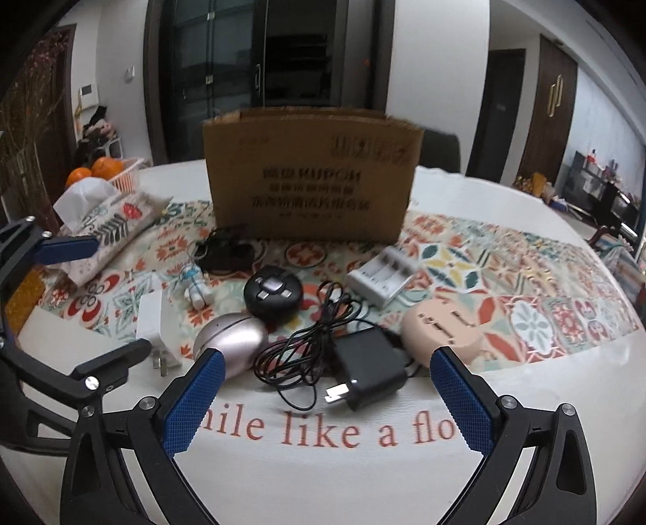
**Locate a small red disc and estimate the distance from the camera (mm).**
This photo doesn't show any small red disc.

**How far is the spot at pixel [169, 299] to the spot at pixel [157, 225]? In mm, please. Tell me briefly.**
My estimate is 187 mm.

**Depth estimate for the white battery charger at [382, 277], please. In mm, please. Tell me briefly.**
The camera is 251 mm from the white battery charger at [382, 277].

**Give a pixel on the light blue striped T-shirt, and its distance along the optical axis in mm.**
This photo doesn't show any light blue striped T-shirt.

